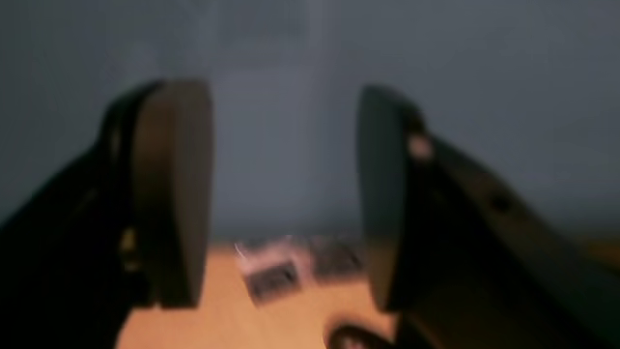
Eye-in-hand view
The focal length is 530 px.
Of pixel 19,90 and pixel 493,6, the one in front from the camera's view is pixel 19,90.
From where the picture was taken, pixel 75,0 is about 7.7 inches away.
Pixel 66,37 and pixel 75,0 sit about 0.6 inches from each other.
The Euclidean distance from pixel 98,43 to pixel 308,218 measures 4.3 inches.
